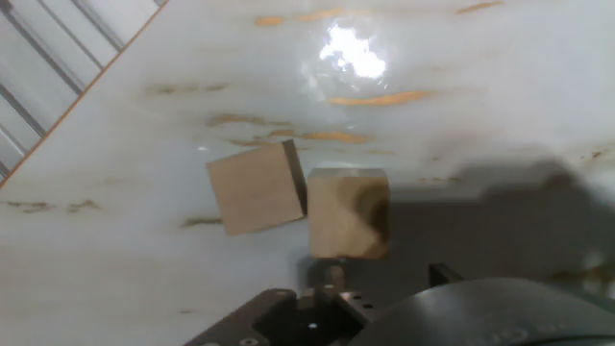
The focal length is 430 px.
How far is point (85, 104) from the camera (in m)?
0.322
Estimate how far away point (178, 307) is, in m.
0.333
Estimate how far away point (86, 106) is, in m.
0.322
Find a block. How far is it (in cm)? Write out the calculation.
Position in the image: (257, 177)
Opposite edges: (249, 151), (270, 226)
Size in the image = √((270 - 249)² + (226 - 151)²) = 78 px
Real size ≈ 4.8 cm
Depth = focal length · real size / size in the image = 430 · 4.8 / 78 = 26.5 cm
